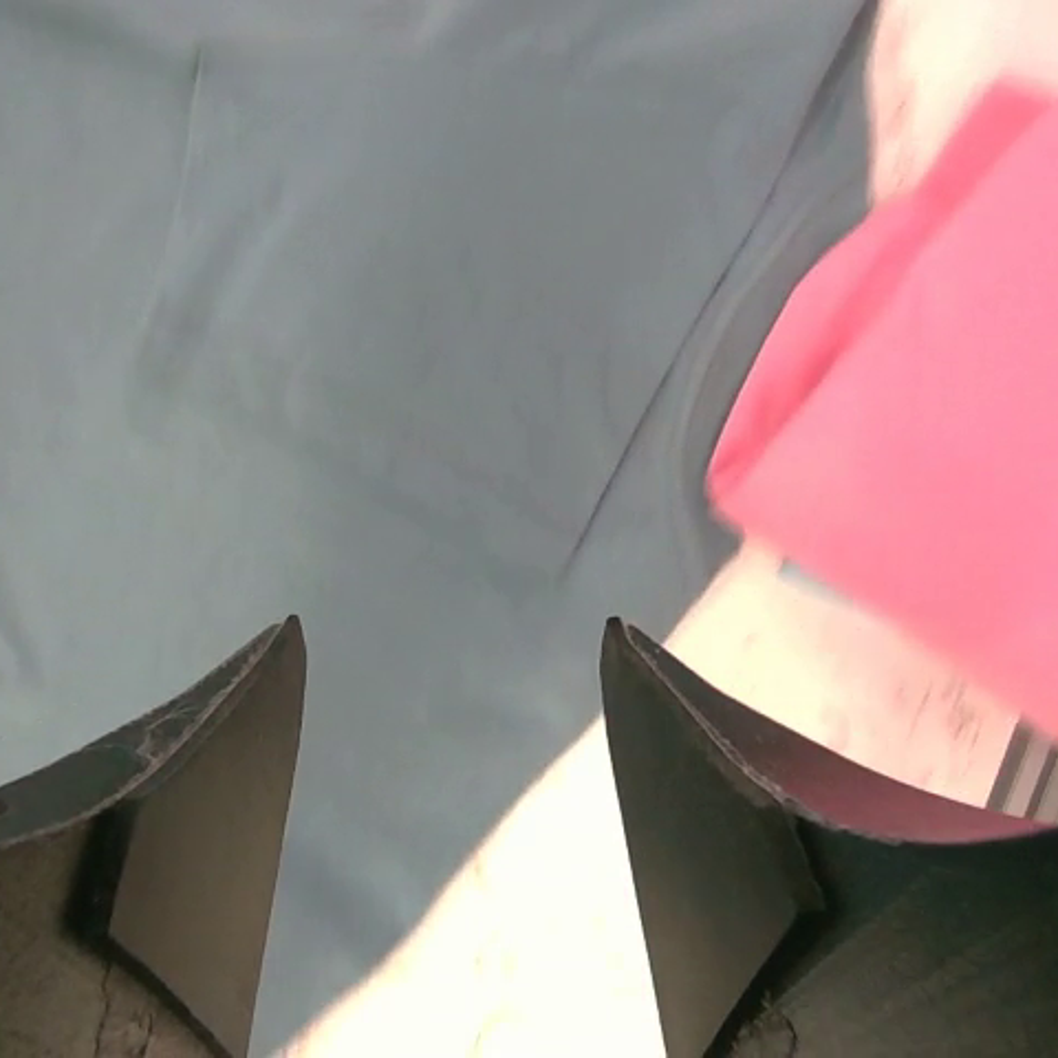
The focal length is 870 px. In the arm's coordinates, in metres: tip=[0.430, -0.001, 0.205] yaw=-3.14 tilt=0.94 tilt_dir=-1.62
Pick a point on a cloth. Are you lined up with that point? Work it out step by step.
Cloth: at (946, 430)
Going straight down, the gripper lands at: (417, 619)
Gap right in the picture ≈ 0.183 m
Gap up in the picture ≈ 0.066 m
Picture right, in the arm's axes = (cos(yaw), sin(yaw)) = (cos(-3.14), sin(-3.14)) = (-1.000, -0.002)
Picture up, in the arm's axes = (-sin(yaw), cos(yaw)) = (0.002, -1.000)
Move = gap right × picture right + gap up × picture up = 0.183 × (-1.000, -0.002) + 0.066 × (0.002, -1.000) = (-0.183, -0.066) m
Goal = tip + move = (0.430, -0.001) + (-0.183, -0.066) = (0.247, -0.067) m
Length of the move = √((-0.183)² + (-0.066)²) = 0.195 m
Lined up (within 0.02 m)? 0.195 ≥ 0.02, so no
